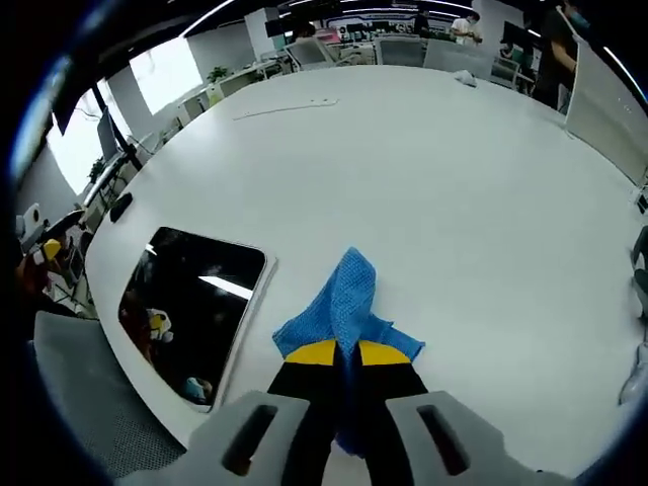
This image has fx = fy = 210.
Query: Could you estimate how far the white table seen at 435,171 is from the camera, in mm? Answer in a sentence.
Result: Its depth is about 211 millimetres.
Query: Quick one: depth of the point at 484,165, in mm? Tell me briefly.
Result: Somewhere near 208 millimetres.
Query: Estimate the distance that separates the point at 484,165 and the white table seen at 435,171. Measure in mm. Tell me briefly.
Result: Approximately 79 millimetres.
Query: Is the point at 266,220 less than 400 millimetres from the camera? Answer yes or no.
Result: yes
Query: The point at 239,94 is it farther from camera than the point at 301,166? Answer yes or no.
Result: yes
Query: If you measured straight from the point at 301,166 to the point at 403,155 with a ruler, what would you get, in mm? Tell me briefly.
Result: About 128 millimetres, straight-line.
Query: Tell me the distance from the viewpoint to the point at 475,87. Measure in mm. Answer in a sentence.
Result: It's about 433 millimetres away.
